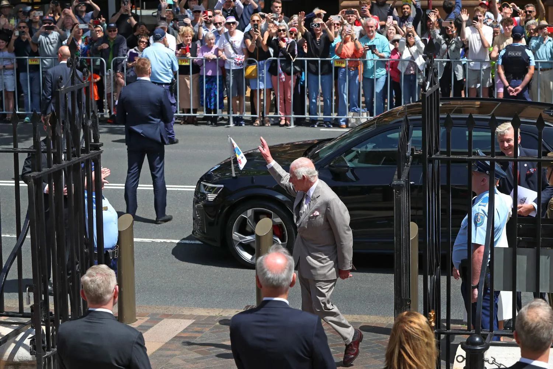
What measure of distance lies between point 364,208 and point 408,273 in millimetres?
6993

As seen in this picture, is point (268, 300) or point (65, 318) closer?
point (268, 300)

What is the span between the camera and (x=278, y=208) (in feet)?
60.7

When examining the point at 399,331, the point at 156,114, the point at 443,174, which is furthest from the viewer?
the point at 156,114

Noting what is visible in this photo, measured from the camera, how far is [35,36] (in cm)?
3775

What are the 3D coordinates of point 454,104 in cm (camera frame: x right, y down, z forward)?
(201, -90, 1864)

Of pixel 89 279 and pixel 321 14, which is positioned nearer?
pixel 89 279

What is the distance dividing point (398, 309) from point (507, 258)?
31.0 inches

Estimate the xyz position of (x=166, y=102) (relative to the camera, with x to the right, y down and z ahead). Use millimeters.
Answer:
(-1474, -1100, 22047)

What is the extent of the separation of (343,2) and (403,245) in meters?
40.4

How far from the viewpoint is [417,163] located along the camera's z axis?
17.9 m

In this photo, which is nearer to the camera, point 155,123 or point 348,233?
point 348,233

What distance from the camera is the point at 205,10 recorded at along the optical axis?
40781mm

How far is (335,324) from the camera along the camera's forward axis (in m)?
13.3

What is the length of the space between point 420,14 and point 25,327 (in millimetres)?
29700

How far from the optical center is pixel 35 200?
34.7 feet

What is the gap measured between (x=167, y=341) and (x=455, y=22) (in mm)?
22404

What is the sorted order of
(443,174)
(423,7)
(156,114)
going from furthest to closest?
1. (423,7)
2. (156,114)
3. (443,174)

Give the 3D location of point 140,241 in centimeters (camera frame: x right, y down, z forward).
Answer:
(-174, 72, 2114)

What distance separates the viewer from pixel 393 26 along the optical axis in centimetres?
3619

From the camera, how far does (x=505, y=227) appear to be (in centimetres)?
1202

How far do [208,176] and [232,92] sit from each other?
1653 cm

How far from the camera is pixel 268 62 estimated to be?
3512 cm
